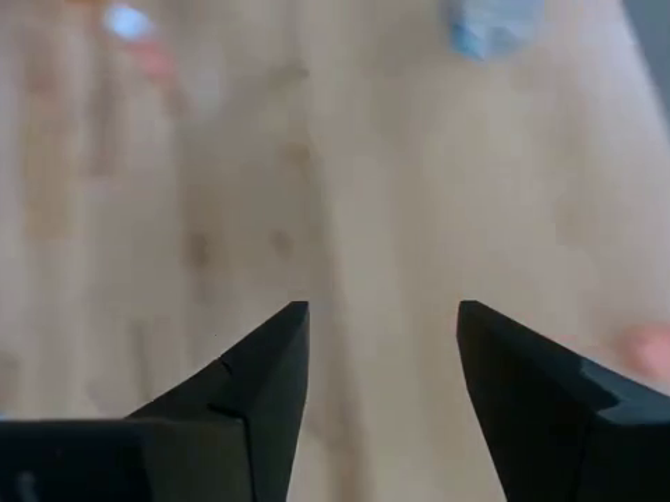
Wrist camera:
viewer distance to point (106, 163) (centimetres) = 40.7
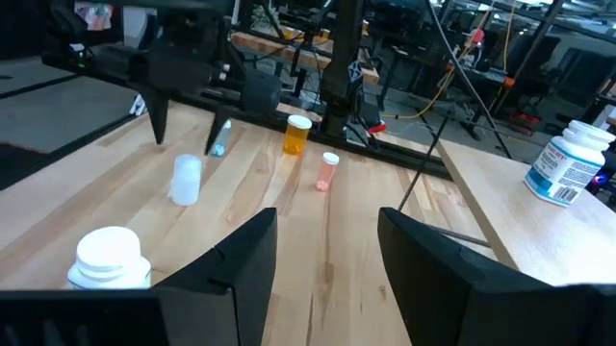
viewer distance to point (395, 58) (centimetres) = 405.7
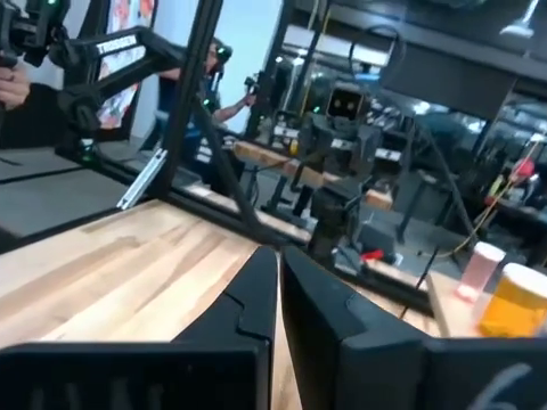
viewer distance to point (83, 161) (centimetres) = 82.6
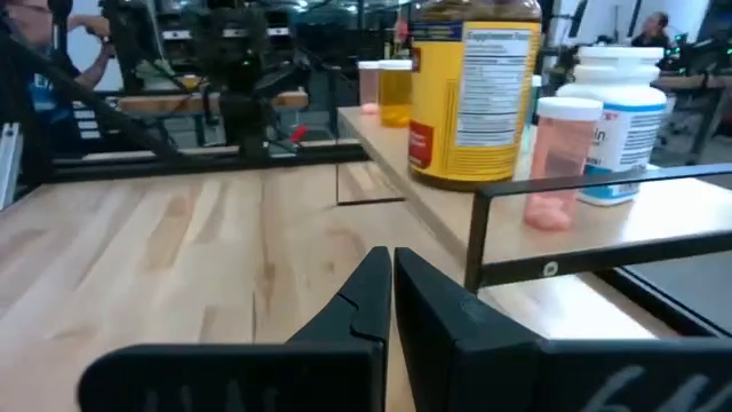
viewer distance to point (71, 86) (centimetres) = 62.4
